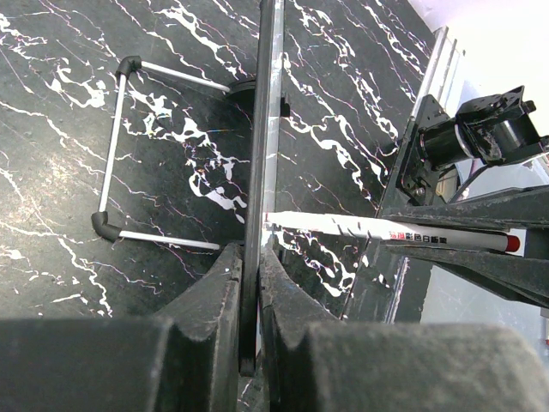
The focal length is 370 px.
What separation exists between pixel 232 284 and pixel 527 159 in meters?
0.476

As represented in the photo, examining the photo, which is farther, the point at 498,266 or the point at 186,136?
the point at 186,136

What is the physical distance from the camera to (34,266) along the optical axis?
242 millimetres

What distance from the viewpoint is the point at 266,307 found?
8.6 cm

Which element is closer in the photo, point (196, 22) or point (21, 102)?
point (21, 102)

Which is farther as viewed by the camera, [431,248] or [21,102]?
[21,102]

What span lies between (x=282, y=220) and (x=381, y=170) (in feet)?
1.108

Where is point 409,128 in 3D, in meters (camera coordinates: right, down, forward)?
(0.199, -0.114, 0.557)

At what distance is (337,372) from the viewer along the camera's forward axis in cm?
3.0

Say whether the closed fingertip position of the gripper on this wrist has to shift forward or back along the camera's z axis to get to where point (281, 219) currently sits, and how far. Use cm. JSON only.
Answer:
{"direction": "forward", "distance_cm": 4.0}

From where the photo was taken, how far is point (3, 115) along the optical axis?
0.250m

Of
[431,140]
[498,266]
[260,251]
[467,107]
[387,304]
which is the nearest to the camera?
[260,251]

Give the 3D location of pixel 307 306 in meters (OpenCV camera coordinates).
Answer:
(0.007, 0.023, 0.084)

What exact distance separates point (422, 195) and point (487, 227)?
1.188ft

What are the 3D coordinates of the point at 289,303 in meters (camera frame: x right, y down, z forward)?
(0.003, 0.023, 0.086)

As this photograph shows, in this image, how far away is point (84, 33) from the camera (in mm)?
297

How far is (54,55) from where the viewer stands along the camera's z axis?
27.9 centimetres

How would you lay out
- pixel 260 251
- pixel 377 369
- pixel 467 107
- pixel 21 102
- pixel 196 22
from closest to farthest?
pixel 377 369, pixel 260 251, pixel 21 102, pixel 196 22, pixel 467 107

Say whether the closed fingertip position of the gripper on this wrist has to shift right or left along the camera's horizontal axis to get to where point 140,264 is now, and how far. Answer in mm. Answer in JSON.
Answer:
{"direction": "left", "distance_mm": 95}

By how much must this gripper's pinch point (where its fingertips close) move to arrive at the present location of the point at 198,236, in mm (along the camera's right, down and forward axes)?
(-56, 7, 171)

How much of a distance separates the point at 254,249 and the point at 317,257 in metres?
0.280

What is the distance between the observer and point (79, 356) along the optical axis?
30 millimetres

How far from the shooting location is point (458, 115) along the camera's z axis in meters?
0.491

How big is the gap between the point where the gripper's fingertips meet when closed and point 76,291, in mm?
172

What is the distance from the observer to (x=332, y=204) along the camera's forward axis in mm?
425

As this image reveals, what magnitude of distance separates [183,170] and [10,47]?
156mm

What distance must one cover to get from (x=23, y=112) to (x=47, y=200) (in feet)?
0.221
